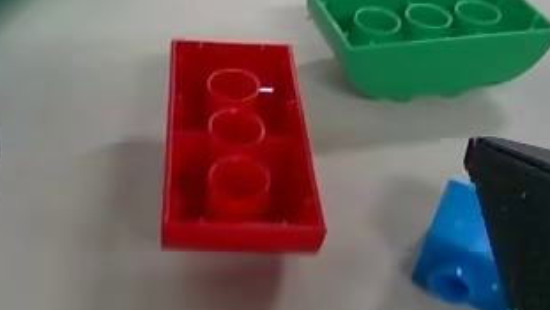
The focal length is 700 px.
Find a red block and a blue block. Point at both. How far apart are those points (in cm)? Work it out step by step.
Red block: at (239, 193), depth ≈ 15.0 cm
Blue block: at (455, 268), depth ≈ 14.2 cm
Difference across the image ≈ 4.6 cm
Depth difference = 15.0 − 14.2 = 0.8 cm
Straight-line distance = √(difference across the image² + depth difference²) = √(4.6² + 0.8²) = 4.7 cm
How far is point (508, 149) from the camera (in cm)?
9.5
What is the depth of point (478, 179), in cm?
10.3
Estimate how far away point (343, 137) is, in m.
0.19
